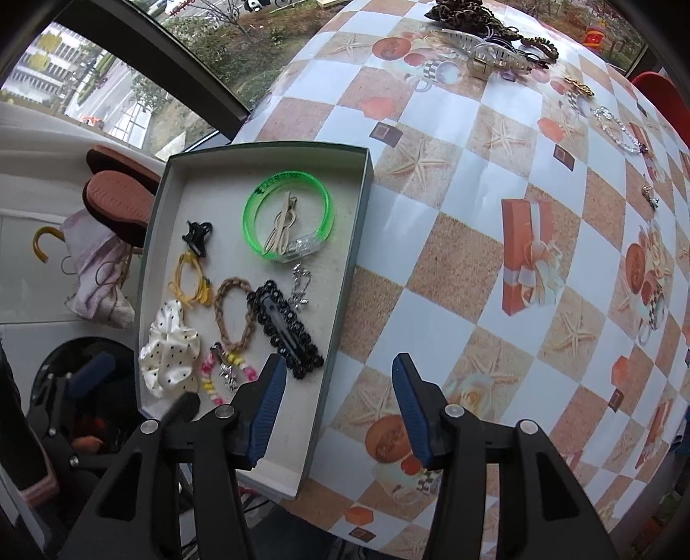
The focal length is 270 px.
* **the table @ (453, 181) camera range (meters):** 0.187
* **shallow tray position in the image:** (345, 276)
* **the surface at (340, 495) to the surface at (333, 72) straight line (meters):** 0.432
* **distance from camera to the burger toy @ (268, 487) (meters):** not in the image
* **depth reading for the surface at (394, 180) (meters):** 0.198
